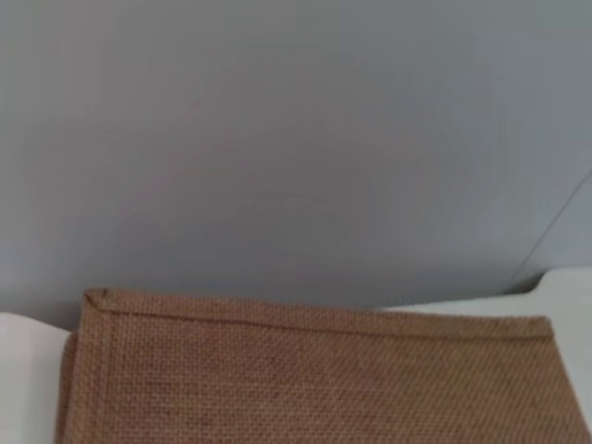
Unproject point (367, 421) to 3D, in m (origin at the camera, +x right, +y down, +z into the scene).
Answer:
(0.032, 0.082, 0.236)

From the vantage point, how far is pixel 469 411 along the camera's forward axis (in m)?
0.250

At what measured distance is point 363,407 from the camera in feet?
0.785

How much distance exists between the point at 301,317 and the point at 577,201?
0.151 m

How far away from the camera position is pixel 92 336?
22.9 centimetres

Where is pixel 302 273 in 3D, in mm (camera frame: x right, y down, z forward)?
(7, 25, 289)

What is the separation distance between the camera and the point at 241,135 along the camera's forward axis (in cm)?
22.2

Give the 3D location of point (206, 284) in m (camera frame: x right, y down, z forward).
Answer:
(-0.041, 0.030, 0.281)

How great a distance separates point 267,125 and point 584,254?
0.674ft

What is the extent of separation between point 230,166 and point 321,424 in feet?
0.367

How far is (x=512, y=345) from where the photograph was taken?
0.277 m

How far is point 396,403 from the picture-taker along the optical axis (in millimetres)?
244

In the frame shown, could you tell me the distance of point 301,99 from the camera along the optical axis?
0.708 feet

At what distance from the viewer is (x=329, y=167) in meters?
0.243

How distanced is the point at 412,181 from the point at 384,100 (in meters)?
0.049

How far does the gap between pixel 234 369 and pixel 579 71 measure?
0.608 ft

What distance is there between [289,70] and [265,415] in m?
0.135

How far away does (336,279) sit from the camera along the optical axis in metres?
0.298
